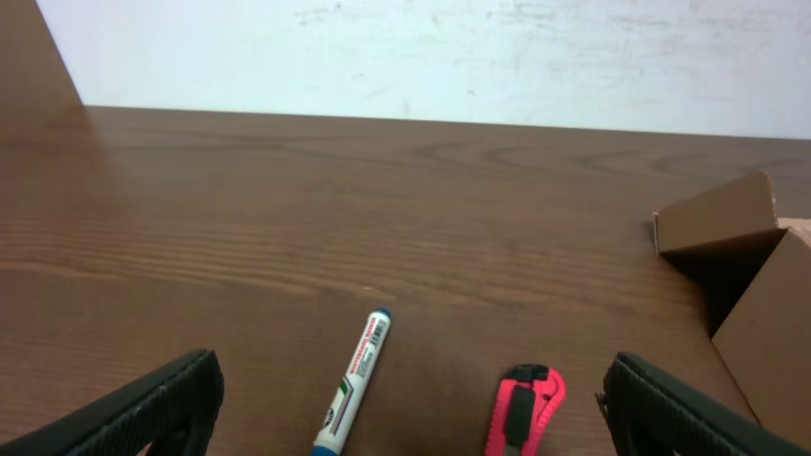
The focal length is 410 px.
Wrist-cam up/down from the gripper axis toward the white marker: down
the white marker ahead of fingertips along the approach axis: 7 centimeters
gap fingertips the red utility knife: 17 centimeters
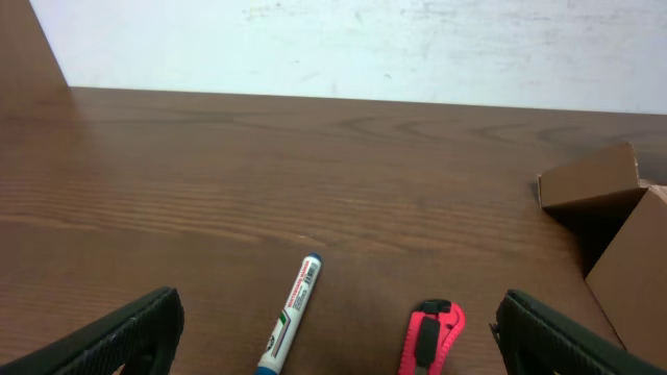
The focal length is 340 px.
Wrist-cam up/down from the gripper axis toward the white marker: down
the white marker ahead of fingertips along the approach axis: 10 centimeters
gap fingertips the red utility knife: 17 centimeters
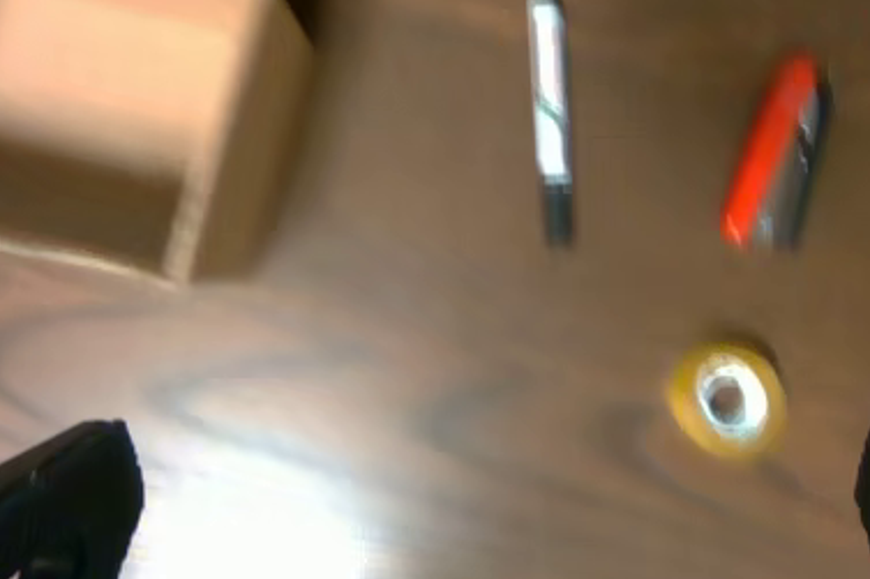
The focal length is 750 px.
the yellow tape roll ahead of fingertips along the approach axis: 25 centimeters
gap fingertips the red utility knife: 35 centimeters
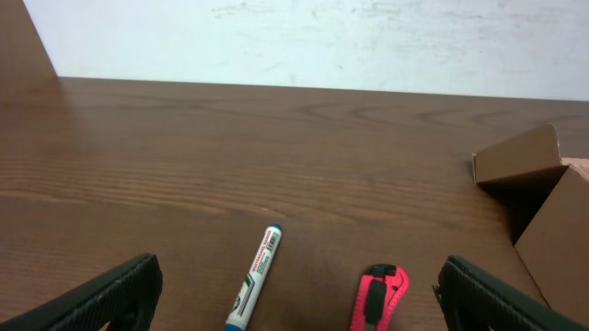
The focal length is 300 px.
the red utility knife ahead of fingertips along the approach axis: 10 centimeters
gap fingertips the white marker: 15 centimeters
